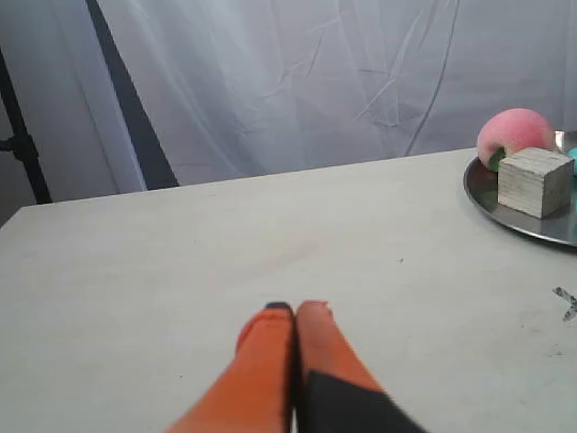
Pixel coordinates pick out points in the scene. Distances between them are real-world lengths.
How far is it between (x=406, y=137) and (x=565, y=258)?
407 millimetres

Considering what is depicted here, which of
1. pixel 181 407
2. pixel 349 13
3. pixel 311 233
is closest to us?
pixel 181 407

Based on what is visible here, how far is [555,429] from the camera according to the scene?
32.4 cm

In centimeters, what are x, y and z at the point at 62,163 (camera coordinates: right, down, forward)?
(-46.6, -10.9, 109.1)

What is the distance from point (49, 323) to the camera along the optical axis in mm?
498

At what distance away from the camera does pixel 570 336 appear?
1.262 ft

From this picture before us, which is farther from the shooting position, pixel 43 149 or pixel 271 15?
pixel 43 149

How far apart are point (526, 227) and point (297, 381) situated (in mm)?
465

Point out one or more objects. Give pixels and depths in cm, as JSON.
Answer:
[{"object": "plate", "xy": [549, 226], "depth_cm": 50.5}, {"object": "dark stand pole", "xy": [17, 127], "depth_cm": 78.8}]

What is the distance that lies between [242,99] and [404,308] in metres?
0.493

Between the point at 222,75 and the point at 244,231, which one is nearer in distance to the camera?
the point at 244,231

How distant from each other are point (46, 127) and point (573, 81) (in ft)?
3.075

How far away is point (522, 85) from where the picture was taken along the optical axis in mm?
783

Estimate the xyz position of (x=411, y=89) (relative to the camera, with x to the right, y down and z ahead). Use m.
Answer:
(0.186, -0.194, 0.793)

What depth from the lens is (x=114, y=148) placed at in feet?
3.491

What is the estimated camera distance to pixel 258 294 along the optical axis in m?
0.484

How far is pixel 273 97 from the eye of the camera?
0.810 meters

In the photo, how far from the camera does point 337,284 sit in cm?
48.0
